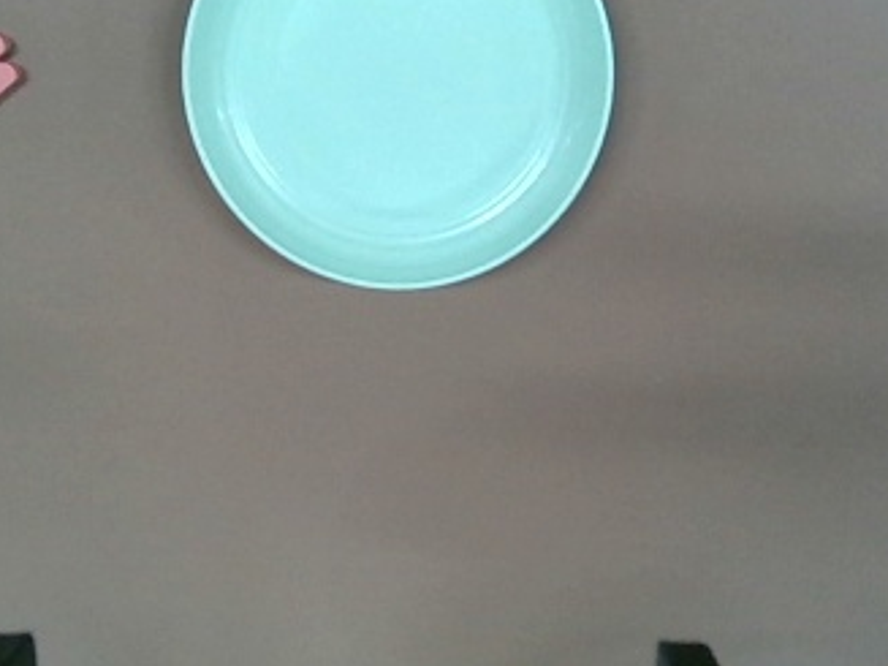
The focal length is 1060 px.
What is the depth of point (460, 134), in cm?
51.1
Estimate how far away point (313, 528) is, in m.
0.579
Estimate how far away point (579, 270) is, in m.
0.535
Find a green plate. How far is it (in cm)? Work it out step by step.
Pixel: (397, 72)
Edges: (183, 72), (615, 72)
Apparent size = 615 - 183 = 432 px
True size ~ 19.8 cm
Depth = focal length * true size / apparent size = 1060 * 19.8 / 432 = 48.6 cm
